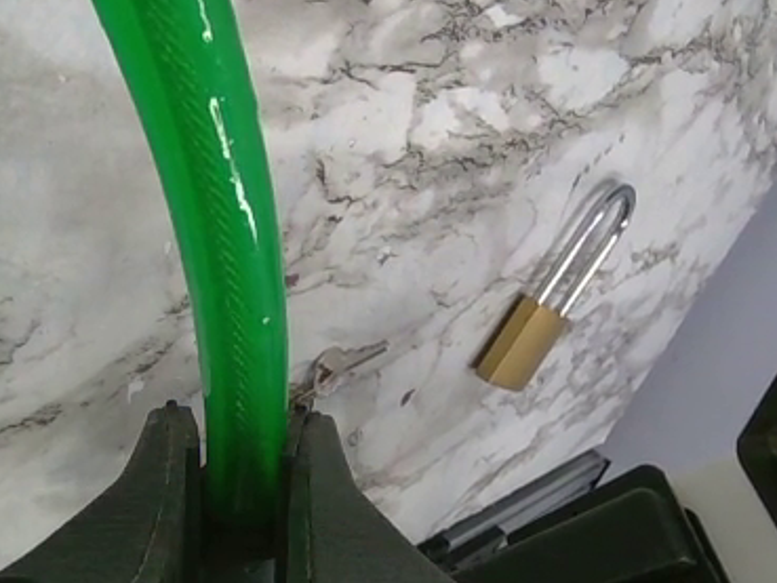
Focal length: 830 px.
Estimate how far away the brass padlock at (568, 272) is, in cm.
39.9
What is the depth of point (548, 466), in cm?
66.5
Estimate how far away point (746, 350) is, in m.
0.712
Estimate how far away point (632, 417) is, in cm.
78.0
